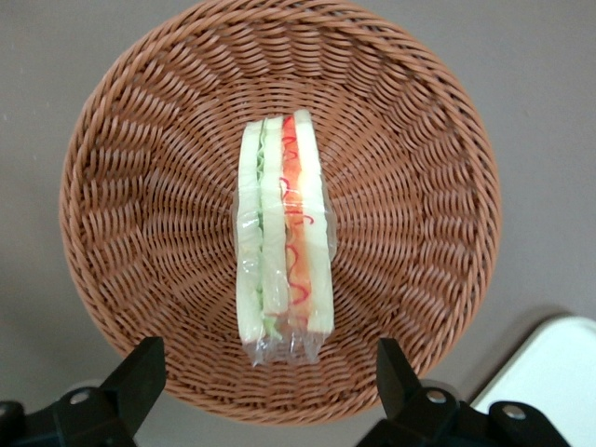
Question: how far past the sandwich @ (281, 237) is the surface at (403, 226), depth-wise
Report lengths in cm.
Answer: 8.9

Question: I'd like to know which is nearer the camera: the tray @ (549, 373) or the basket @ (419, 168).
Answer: basket

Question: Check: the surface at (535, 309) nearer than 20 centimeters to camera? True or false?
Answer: False

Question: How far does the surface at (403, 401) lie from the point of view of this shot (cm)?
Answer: 11.2

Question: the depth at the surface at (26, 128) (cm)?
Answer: 28.4

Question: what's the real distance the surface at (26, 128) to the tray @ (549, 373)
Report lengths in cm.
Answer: 48.2

